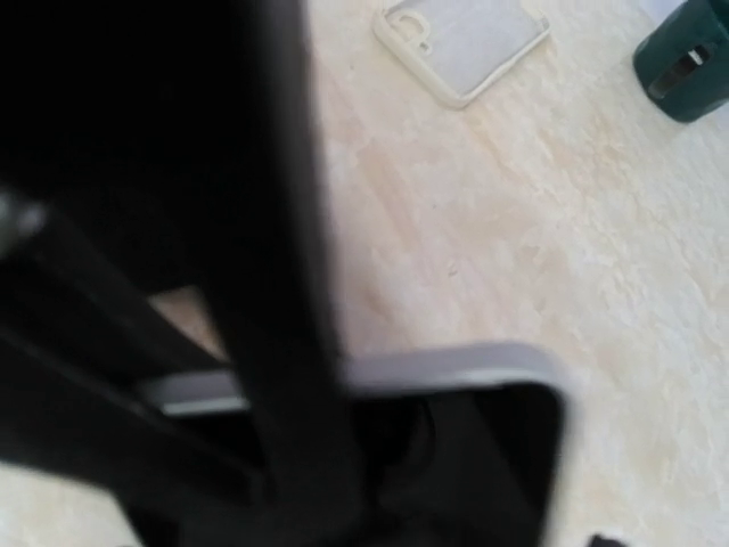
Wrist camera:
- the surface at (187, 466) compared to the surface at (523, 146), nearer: The surface at (187, 466)
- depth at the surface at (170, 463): 6.7 cm
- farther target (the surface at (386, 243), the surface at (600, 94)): The surface at (600, 94)
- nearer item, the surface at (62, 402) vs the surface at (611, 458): The surface at (62, 402)
